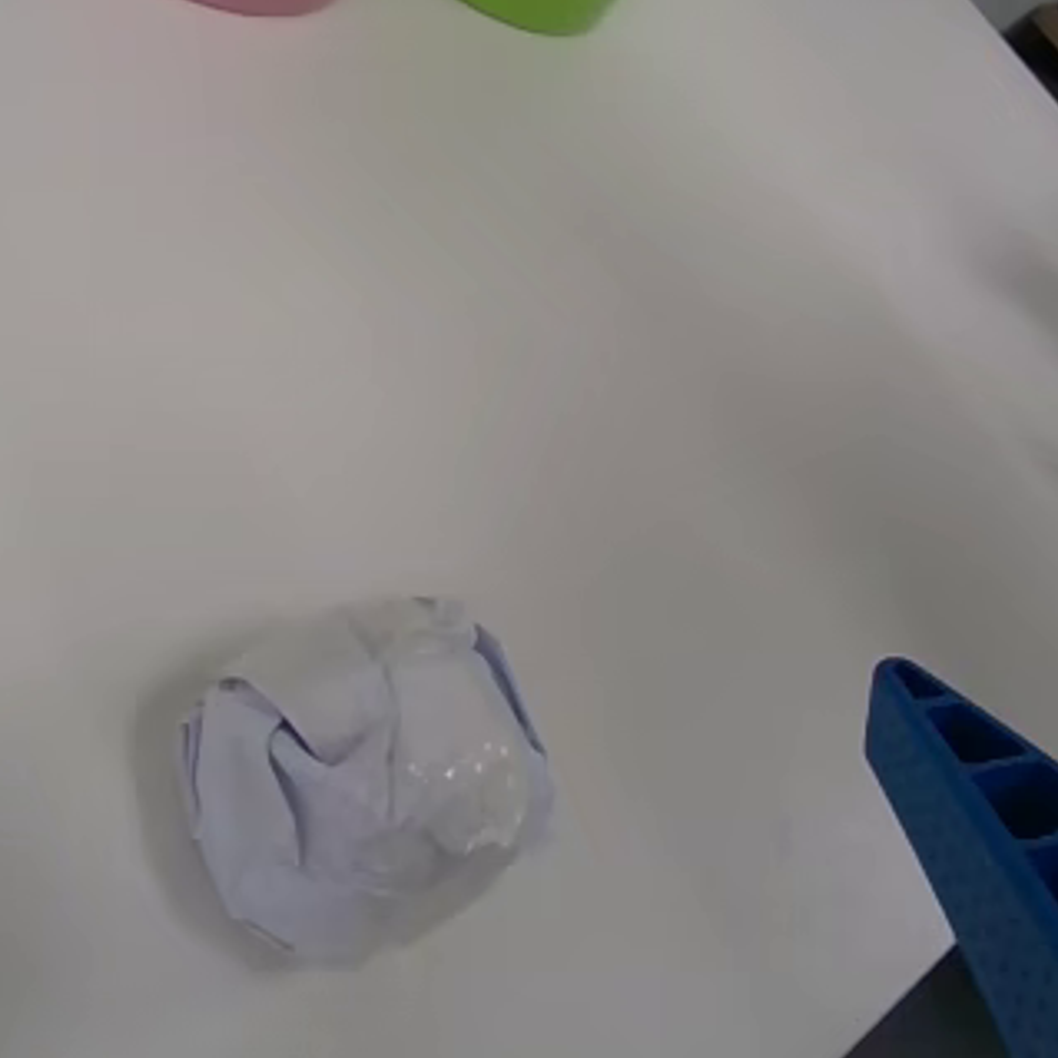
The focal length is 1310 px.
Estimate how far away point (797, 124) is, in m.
0.691
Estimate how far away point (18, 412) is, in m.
0.340
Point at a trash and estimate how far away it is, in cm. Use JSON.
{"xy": [369, 781], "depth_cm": 25.4}
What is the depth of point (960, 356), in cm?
62.9
